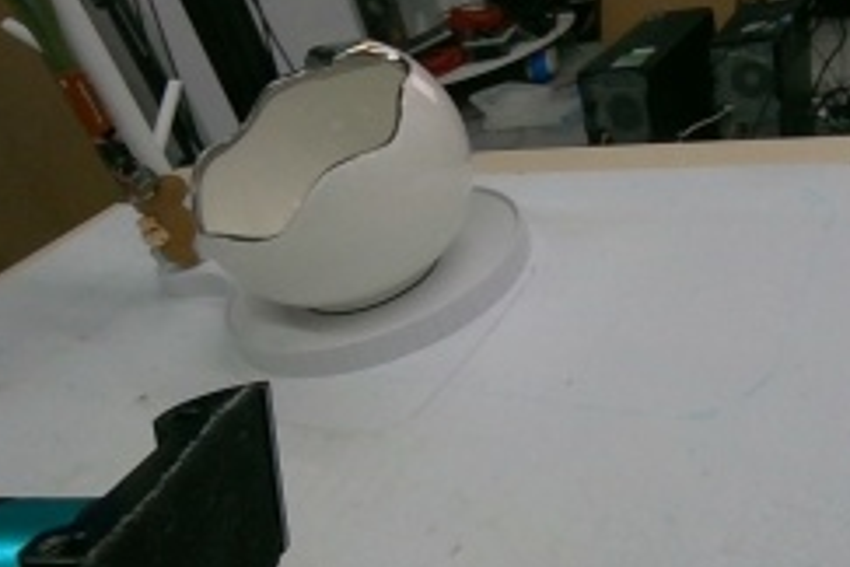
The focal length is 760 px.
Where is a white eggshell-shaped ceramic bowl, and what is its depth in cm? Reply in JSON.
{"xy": [334, 187], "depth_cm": 30.6}
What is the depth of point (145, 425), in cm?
36.4
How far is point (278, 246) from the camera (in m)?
0.318
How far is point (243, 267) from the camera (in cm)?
33.7
